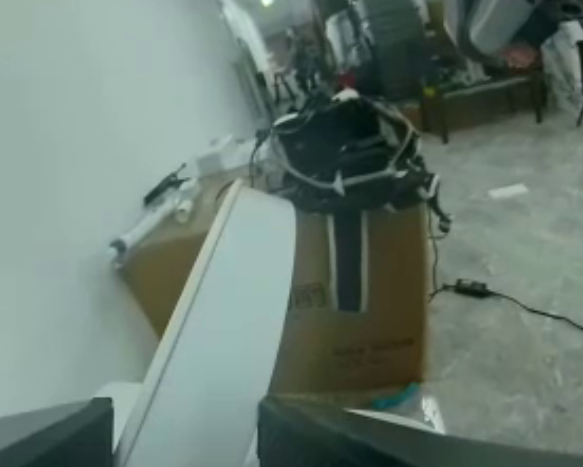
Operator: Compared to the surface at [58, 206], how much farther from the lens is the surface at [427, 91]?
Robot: 236.3cm
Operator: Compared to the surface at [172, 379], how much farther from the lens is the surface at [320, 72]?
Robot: 427.1cm
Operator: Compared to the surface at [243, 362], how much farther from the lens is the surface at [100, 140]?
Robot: 75.5cm
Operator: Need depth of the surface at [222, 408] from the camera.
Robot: 9.0cm
